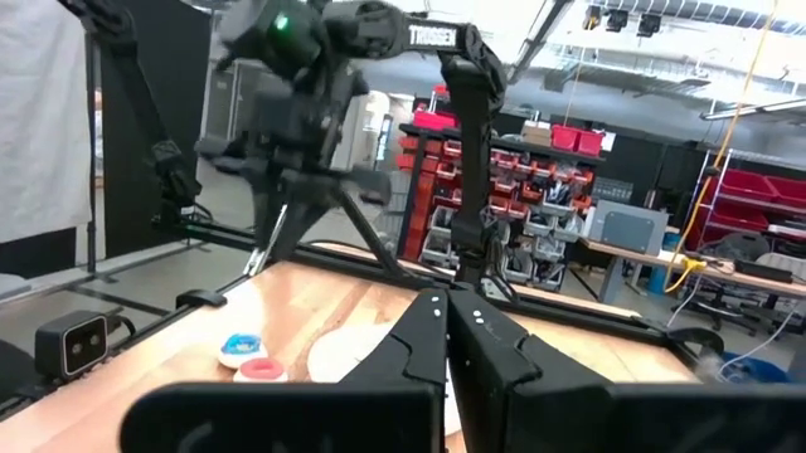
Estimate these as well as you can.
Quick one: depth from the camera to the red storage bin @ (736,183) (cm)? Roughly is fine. Estimated at 352 cm.
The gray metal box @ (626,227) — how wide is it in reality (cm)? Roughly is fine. Around 22 cm across.
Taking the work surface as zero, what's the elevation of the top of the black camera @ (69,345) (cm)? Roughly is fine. It reaches 5 cm.
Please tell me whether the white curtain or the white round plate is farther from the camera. Probably the white curtain.
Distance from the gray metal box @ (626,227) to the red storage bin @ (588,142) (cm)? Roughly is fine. Best guess: 49 cm.
